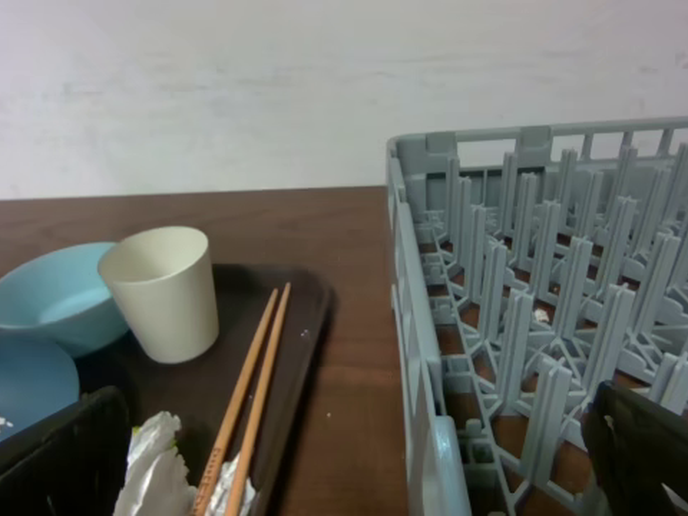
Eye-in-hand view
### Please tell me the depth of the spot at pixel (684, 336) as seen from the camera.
31.7 centimeters

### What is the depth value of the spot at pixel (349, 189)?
61.4 centimeters

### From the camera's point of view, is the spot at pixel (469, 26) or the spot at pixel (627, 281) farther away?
the spot at pixel (469, 26)

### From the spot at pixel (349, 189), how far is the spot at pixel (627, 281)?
34.2 centimeters

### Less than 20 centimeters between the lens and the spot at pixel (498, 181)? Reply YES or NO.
NO

